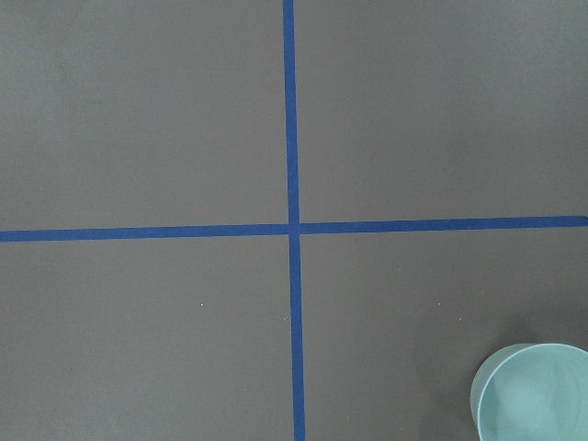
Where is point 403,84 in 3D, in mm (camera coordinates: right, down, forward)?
(102, -128, 395)

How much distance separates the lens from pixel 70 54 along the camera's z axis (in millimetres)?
402

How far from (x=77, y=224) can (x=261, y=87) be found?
213mm

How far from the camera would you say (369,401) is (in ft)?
1.273

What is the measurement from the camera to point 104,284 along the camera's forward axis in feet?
1.296

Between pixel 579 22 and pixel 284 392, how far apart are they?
439 mm

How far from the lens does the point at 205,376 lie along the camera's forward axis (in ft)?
1.283

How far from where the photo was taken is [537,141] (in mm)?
392

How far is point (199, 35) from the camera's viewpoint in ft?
1.312

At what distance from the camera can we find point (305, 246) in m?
0.392

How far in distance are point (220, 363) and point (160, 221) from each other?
142 mm

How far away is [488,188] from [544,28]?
160mm

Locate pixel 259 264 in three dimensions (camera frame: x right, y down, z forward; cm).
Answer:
(-3.2, 3.9, 39.3)

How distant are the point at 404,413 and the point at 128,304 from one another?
0.272 metres

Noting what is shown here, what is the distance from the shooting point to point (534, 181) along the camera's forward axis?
39.1 cm

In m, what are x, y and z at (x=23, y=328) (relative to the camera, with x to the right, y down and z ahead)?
(-0.252, 0.099, 0.395)

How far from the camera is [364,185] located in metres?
0.393

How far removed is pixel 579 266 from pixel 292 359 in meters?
0.276
